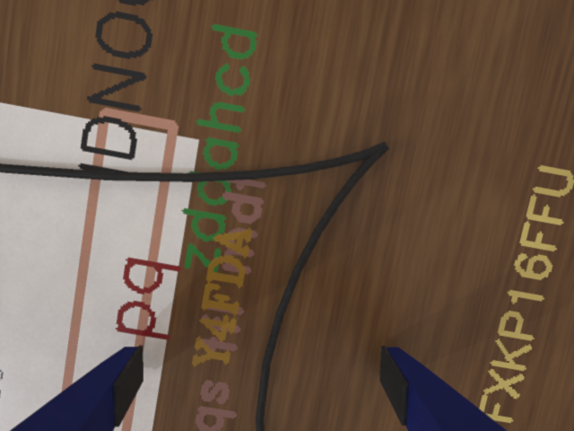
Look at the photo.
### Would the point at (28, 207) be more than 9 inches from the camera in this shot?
no

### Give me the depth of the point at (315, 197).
6.5 inches

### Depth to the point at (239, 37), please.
6.2 inches

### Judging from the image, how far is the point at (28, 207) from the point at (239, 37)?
3.6 inches

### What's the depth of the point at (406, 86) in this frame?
6.4 inches

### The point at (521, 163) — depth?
6.5 inches

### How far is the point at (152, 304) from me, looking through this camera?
6.6 inches

